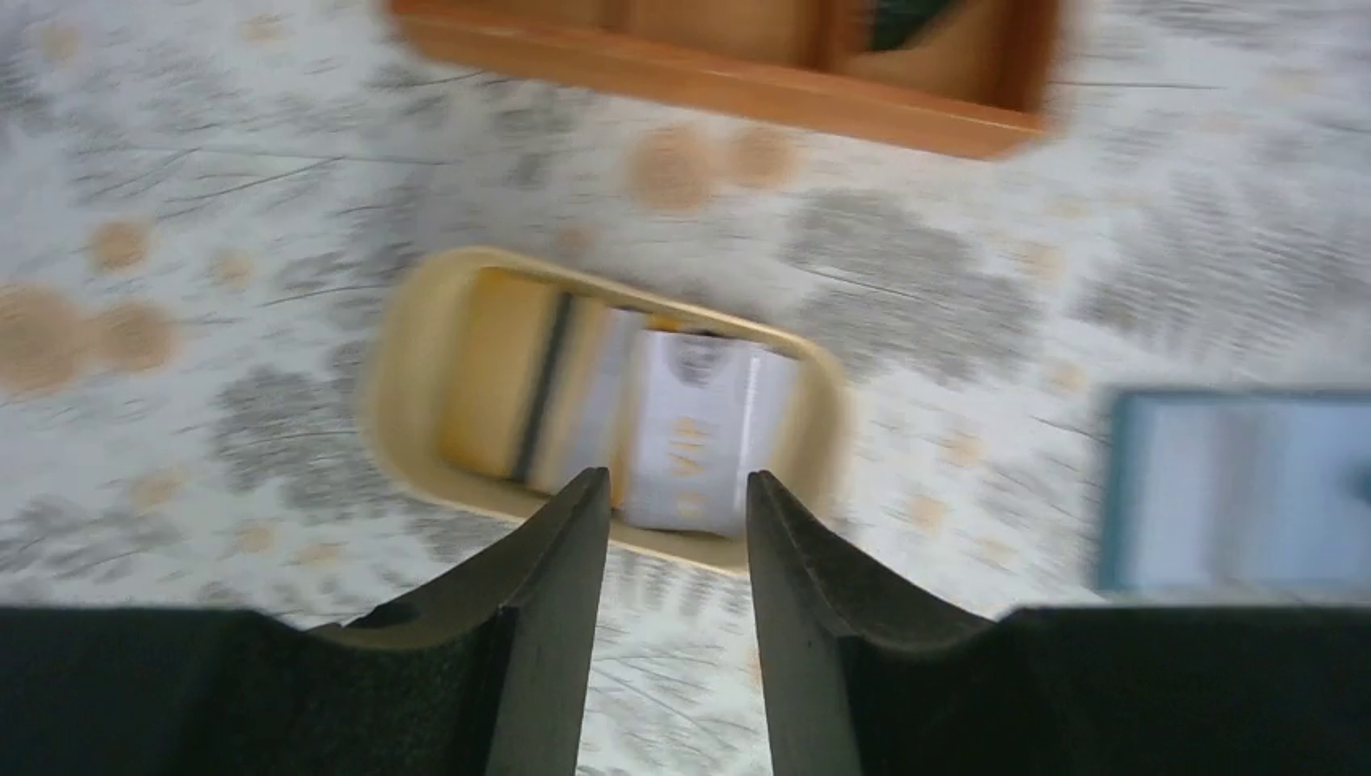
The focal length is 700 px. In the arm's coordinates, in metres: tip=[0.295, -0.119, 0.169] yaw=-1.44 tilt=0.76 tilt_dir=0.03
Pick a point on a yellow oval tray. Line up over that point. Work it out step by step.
Yellow oval tray: pixel (401, 396)
Where the gripper would land: (650, 399)
Offset right in the image ≈ -0.100 m
Offset up in the image ≈ 0.003 m
Image right, in the arm's axes = (cos(yaw), sin(yaw)) = (cos(-1.44), sin(-1.44)) = (0.130, -0.991)
Image up, in the arm's axes = (-sin(yaw), cos(yaw)) = (0.991, 0.130)
Move = offset right × image right + offset up × image up = -0.100 × (0.130, -0.991) + 0.003 × (0.991, 0.130) = (-0.010, 0.099) m
Target = tip + move = (0.295, -0.119) + (-0.010, 0.099) = (0.285, -0.020) m
Length of the move = √((-0.010)² + 0.099²) = 0.100 m
Already lined up (within 0.02 m)? 0.100 ≥ 0.02, so no
